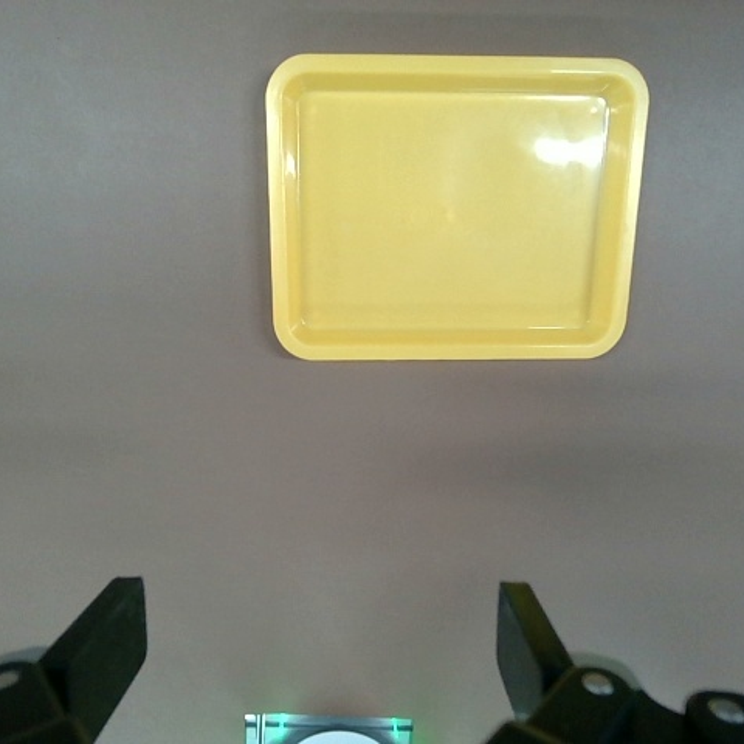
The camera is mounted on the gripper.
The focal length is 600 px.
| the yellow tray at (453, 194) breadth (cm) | 33 |
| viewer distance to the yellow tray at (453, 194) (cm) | 56 |
